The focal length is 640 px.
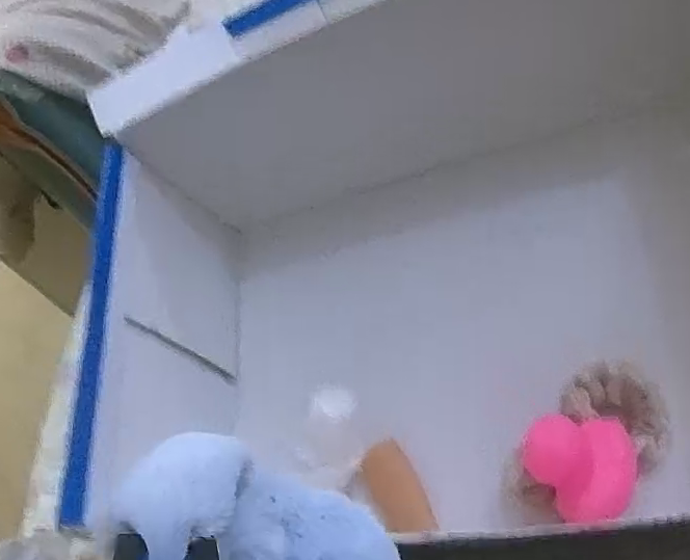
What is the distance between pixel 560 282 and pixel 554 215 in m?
0.039

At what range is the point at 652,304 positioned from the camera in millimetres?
288

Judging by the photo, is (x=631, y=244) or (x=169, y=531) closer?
(x=169, y=531)

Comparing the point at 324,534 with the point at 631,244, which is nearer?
the point at 324,534

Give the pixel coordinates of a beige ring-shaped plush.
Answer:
(622, 392)

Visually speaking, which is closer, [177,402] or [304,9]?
[177,402]

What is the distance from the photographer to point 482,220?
0.352 metres

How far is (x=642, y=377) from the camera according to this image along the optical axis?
0.270 meters

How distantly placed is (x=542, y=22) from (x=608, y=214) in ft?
0.330

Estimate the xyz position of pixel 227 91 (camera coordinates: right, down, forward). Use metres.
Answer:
(-0.057, -0.100, 0.325)

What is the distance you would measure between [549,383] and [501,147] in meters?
0.142

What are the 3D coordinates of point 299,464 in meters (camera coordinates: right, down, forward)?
(-0.023, 0.099, 0.335)

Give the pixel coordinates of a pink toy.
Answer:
(586, 464)

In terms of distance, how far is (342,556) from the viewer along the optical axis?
0.132 m

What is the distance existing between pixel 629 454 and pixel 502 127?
0.192 metres

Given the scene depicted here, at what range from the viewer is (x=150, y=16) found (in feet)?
2.576

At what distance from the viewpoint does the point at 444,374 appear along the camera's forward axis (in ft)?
1.060

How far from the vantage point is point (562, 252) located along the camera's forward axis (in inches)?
12.67

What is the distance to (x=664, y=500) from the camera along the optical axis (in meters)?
0.244
